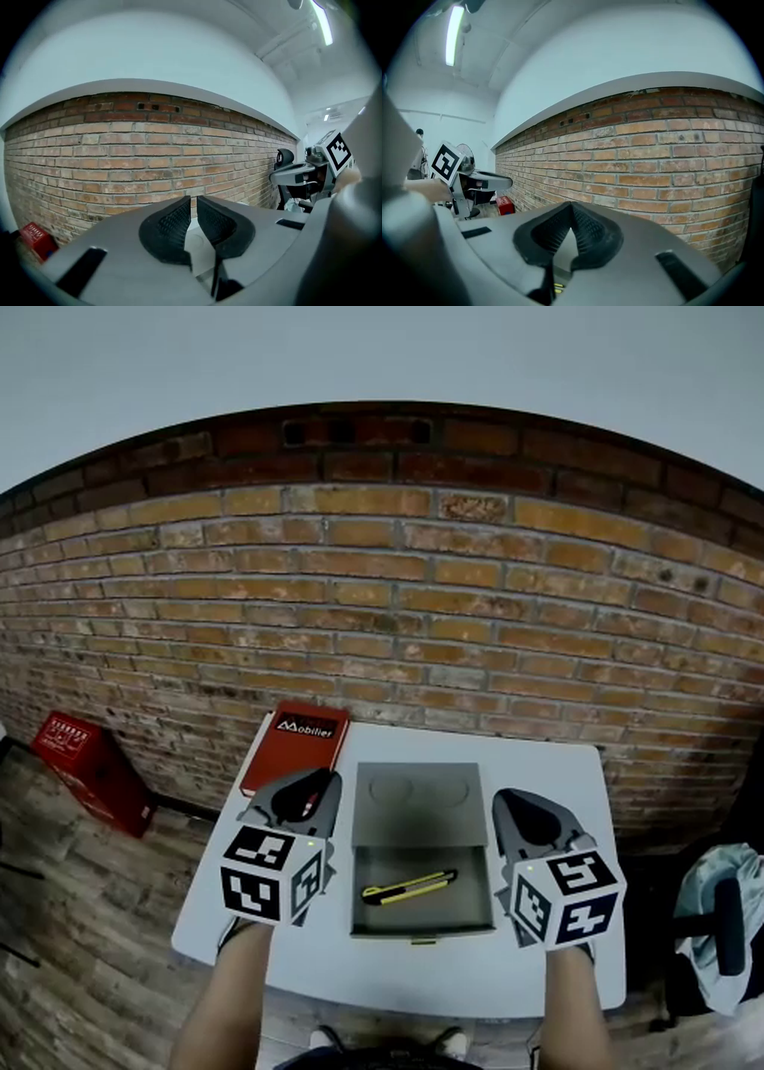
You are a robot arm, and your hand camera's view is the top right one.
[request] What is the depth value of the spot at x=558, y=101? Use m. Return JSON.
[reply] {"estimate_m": 0.432}
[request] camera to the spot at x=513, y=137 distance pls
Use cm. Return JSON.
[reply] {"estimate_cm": 110.3}
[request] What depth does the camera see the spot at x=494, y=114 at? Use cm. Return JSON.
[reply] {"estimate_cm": 181.2}
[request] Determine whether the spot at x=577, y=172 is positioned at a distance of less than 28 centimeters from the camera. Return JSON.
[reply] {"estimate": false}
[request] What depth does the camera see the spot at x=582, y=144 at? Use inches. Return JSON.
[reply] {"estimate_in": 19.4}
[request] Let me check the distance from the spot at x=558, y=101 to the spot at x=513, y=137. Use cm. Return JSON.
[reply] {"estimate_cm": 100.9}
